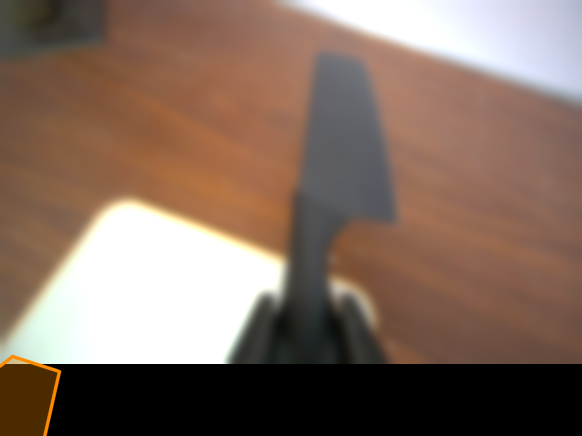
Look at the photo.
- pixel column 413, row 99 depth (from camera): 296 mm.
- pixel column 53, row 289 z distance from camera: 166 mm.
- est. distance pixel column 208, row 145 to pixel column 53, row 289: 170 mm.
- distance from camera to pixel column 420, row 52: 332 mm.
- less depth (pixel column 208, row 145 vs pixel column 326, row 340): Pixel column 326, row 340.
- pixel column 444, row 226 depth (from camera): 221 mm.
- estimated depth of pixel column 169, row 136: 235 mm.
